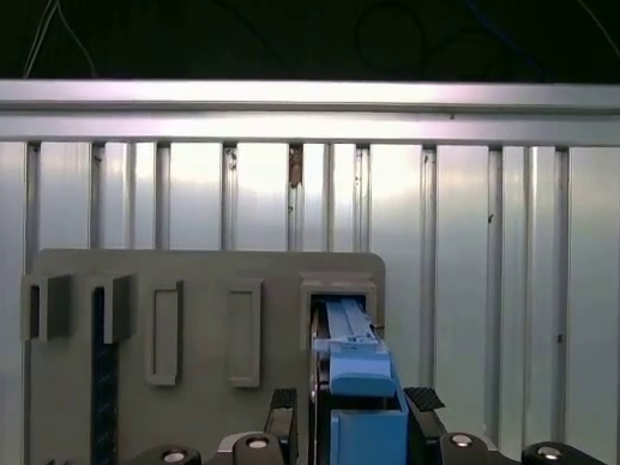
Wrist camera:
Question: Which is nearer in depth, the point at (528,215) or the disk at (361,460)?
Answer: The disk at (361,460).

Question: Farther one, the point at (558,398) or the point at (499,2)?
Answer: The point at (499,2).

Question: What's the z-distance of the point at (56,308) from the camera?
Answer: About 26.7 cm.

Question: What's the depth to the point at (204,187)?
Answer: About 28.6 cm.

Question: Distance of the point at (445,90) from the lens?
Answer: About 27.9 cm.

Question: I want to know how far the point at (268,330) is from the camera.
Answer: About 27.5 cm.

